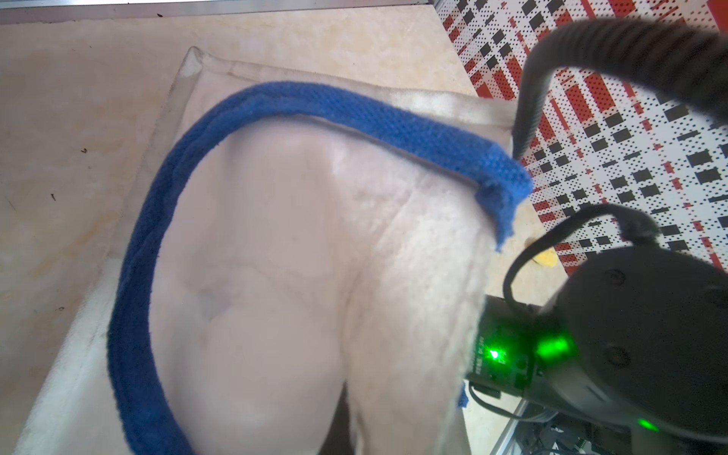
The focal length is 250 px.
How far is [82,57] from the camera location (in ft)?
0.899

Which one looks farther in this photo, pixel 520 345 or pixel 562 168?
pixel 562 168

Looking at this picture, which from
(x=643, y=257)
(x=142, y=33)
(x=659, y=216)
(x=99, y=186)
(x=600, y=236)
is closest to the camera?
(x=643, y=257)

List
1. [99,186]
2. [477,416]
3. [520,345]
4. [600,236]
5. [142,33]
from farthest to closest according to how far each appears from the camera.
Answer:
[600,236] > [477,416] > [142,33] > [99,186] > [520,345]

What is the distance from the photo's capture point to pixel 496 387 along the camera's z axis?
6.08 inches

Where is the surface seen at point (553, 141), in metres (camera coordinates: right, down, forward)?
(0.413, -0.168, 0.557)

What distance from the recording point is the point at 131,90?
0.287 meters

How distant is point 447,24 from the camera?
62.1 centimetres

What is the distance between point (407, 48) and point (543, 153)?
1.240ft

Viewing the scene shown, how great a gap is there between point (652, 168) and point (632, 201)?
0.066 meters

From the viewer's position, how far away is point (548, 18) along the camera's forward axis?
1.575 ft

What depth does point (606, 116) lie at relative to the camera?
477 mm

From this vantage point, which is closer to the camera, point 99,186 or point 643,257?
point 643,257

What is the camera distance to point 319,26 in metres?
0.426

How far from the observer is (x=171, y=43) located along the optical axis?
318 mm

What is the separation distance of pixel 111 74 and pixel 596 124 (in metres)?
0.762

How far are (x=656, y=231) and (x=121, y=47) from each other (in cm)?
48.4

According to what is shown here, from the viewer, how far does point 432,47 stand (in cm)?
54.9

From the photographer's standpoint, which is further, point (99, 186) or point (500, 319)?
point (99, 186)

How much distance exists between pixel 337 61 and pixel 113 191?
34.9 centimetres

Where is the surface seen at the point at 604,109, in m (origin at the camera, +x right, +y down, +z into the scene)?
(0.449, -0.202, 0.475)

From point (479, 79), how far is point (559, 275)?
466mm

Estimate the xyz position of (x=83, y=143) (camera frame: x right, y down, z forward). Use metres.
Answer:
(-0.286, -0.077, 0.257)
